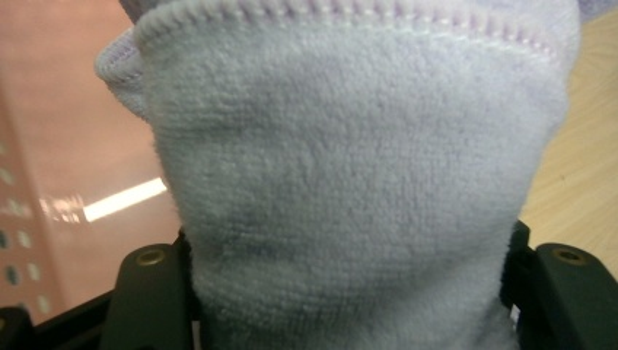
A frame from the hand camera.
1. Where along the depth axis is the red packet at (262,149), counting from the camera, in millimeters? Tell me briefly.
I can't spot any red packet.
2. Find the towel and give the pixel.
(350,175)
